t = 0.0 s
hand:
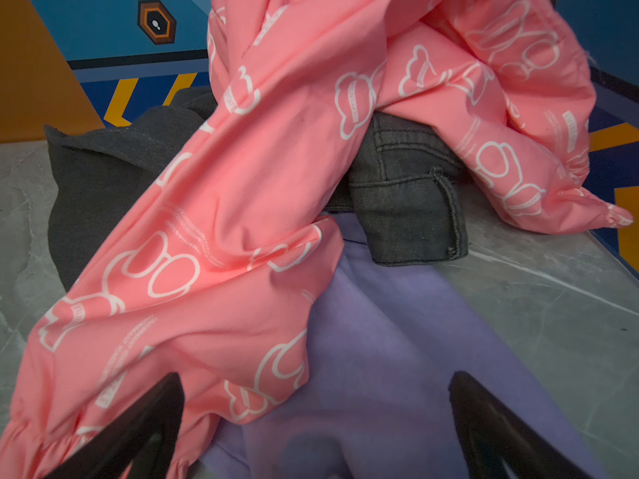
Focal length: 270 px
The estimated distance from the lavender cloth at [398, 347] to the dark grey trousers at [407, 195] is 7.9 cm.
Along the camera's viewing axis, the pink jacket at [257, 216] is 12.7 cm out.
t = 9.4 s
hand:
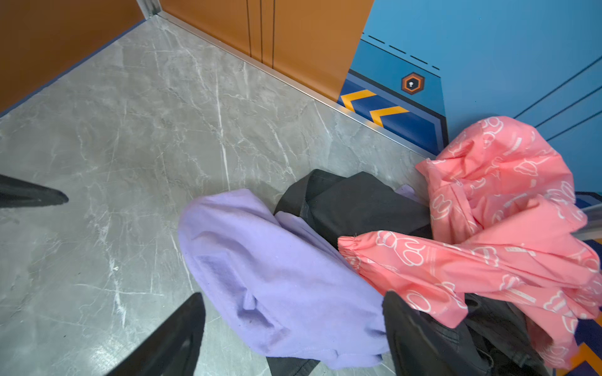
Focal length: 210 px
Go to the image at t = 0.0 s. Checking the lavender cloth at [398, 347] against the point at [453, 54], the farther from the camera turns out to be the point at [453, 54].
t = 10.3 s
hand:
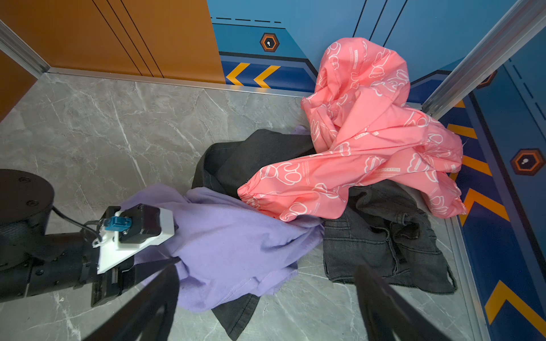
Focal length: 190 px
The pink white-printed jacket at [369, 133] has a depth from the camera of 27.8 cm.
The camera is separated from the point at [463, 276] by 36.6 cm.
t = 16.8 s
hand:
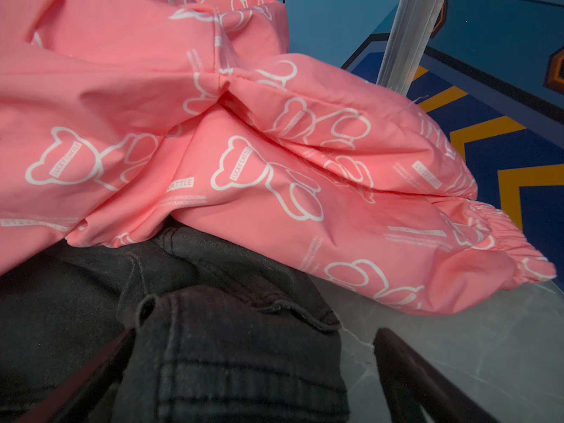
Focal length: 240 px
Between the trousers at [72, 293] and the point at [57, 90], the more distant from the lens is the trousers at [72, 293].
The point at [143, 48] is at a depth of 10.6 cm.
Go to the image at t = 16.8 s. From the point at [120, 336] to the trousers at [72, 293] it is 10.2 cm.
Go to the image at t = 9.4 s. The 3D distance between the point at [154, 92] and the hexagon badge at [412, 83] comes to 57.7 cm.
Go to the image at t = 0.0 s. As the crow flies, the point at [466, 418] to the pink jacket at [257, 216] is 10.6 cm.
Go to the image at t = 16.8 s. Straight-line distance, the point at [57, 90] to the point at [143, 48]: 4.2 cm.
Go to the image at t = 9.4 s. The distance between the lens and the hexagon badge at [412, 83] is 44.1 cm.
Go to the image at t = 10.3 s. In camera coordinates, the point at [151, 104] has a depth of 53.1 cm.
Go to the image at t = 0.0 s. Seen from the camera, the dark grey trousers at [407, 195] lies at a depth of 15.9 cm.
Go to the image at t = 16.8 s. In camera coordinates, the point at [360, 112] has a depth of 14.9 cm.
